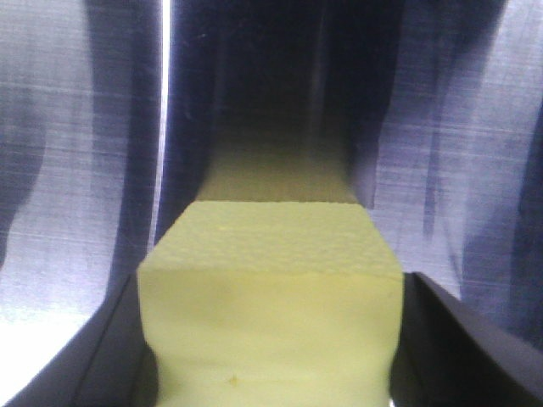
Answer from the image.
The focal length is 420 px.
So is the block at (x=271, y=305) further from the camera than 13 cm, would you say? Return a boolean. false
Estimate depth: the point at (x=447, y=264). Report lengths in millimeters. around 155 mm
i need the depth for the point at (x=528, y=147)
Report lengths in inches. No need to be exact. around 6 in
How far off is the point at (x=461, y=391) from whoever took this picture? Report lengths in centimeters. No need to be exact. around 7 cm
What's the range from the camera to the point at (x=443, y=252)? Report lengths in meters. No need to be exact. around 0.15 m
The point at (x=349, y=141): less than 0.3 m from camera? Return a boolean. true
